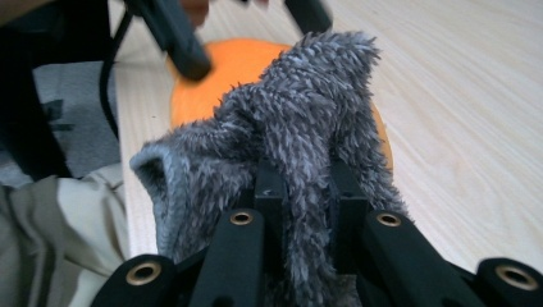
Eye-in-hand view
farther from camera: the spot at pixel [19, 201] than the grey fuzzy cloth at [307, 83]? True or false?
True
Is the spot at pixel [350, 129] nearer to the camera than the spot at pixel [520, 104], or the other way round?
The spot at pixel [350, 129]
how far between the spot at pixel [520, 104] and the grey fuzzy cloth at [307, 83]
~28.5 centimeters
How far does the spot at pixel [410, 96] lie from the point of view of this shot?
~27.1 centimeters
